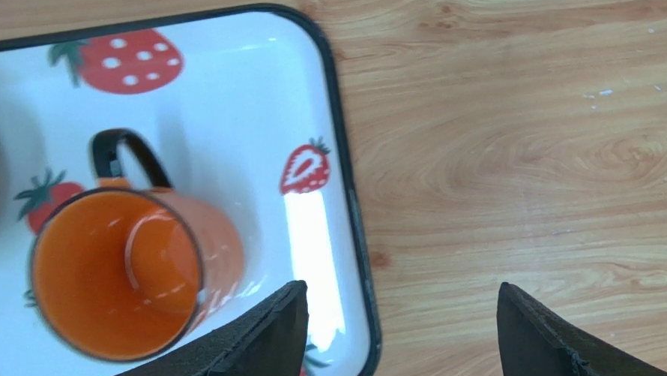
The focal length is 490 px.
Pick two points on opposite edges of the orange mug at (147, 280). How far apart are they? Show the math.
True size ≈ 8.9 cm
Endpoints: (63, 203), (196, 325)
Apparent size = √((196 - 63)² + (325 - 203)²) = 180 px
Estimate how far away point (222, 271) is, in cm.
28.2
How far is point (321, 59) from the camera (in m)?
0.32
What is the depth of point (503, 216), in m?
0.34
